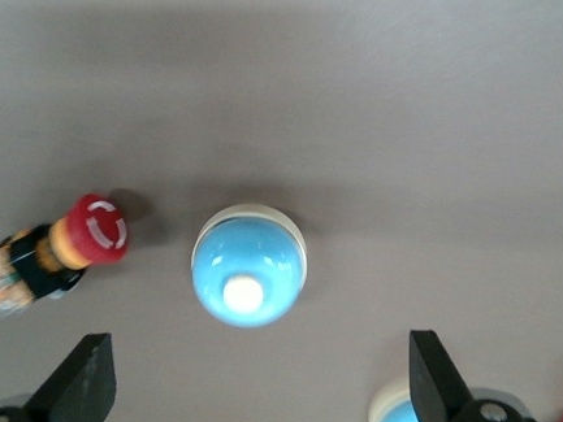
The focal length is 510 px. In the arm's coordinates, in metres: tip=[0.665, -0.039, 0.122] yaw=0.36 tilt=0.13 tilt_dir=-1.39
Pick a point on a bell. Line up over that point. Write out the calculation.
Bell: at (246, 266)
Where the gripper would land: (277, 216)
Offset right in the picture ~ -0.015 m
Offset up in the picture ~ -0.017 m
Picture right, in the arm's axes = (cos(yaw), sin(yaw)) = (cos(0.36), sin(0.36)) = (0.936, 0.352)
Picture up, in the arm's axes = (-sin(yaw), cos(yaw)) = (-0.352, 0.936)
Move = offset right * picture right + offset up * picture up = -0.015 * (0.936, 0.352) + (-0.017) * (-0.352, 0.936) = (-0.008, -0.021) m
Target = tip + move = (0.665, -0.039) + (-0.008, -0.021) = (0.657, -0.060) m
Length of the move = sqrt((-0.008)**2 + (-0.021)**2) = 0.022 m
Lined up before moving (within 0.02 m)? 0.022 >= 0.02, so no
